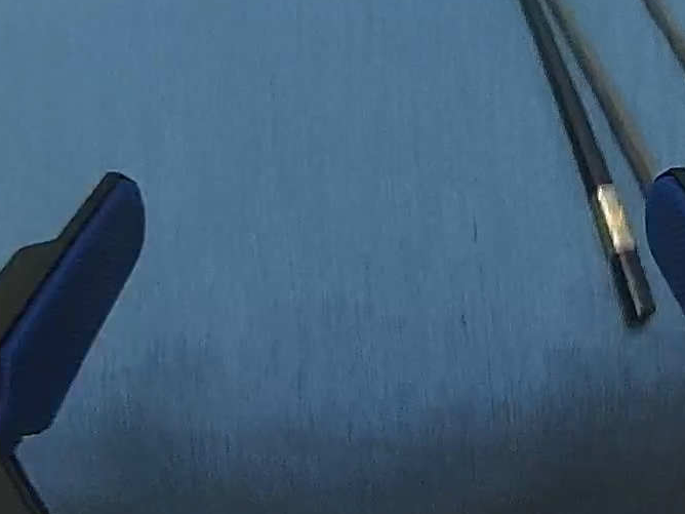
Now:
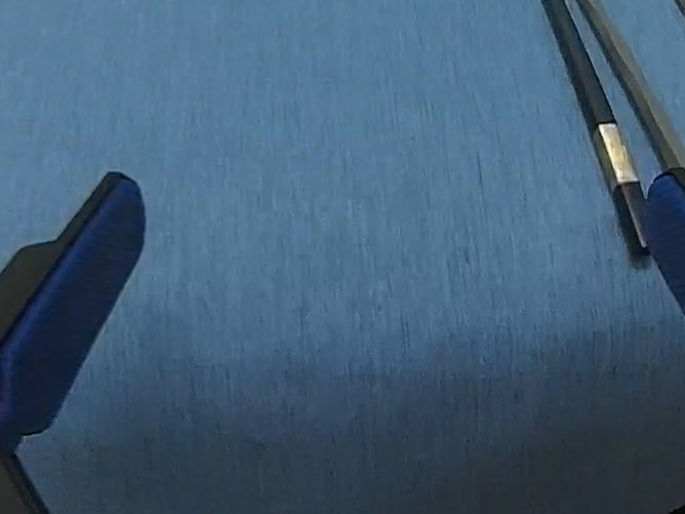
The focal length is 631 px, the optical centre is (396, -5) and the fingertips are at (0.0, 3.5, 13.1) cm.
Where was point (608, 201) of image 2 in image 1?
[605, 268]
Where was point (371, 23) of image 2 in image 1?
[366, 78]
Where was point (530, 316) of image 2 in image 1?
[526, 381]
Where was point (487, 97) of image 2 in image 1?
[484, 159]
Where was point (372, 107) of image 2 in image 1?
[367, 168]
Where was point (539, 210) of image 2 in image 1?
[536, 277]
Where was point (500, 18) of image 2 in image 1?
[497, 74]
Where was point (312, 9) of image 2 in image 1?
[306, 62]
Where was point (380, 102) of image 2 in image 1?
[376, 163]
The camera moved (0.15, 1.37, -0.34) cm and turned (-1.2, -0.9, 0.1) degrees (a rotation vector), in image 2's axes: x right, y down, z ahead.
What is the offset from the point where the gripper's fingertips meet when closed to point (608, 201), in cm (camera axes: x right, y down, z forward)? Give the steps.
In image 1: (605, 268)
Lens distortion: too large to triangulate
Estimated depth ≈ 15.8 cm
Right of the camera ≈ 5.8 cm
Down from the camera ≈ 5.6 cm
From the fingertips = (right, down, depth) - fingertips = (5.8, 5.6, 15.8) - (0.0, 3.5, 13.1) = (5.8, 2.1, 2.7) cm
Would the fingertips close on that exact spot? no
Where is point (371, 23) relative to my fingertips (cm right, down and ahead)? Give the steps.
In image 1: (366, 78)
Lens distortion: small
Without the rotation = (366, 78) rotated by (1.2, 0.9, -0.1) degrees = (376, 65)
Shift in y = 65 - 23 = 42 px
Pixels from centre = 65 - (-5) = 70 px
Depth = (focal length × move down - pixels from centre × move ahead) / shift = (631 × 1.37 - 70 × (-0.34)) / 42 = (864.47 - (-23.8)) / 42 = 888.27 / 42 = 21.1 cm
Right of the camera = (x - centre x) × depth / focal length = (371 - 396) × 21.1 / 631 = -0.8 cm
Down from the camera = (y - centre y) × depth / focal length = (23 - (-5)) × 21.1 / 631 = 0.9 cm
From the fingertips = (right, down, depth) - fingertips = (-0.8, 0.9, 21.1) - (0.0, 3.5, 13.1) = (-0.8, -2.6, 8.0) cm
Would the fingertips close on that exact spot? no
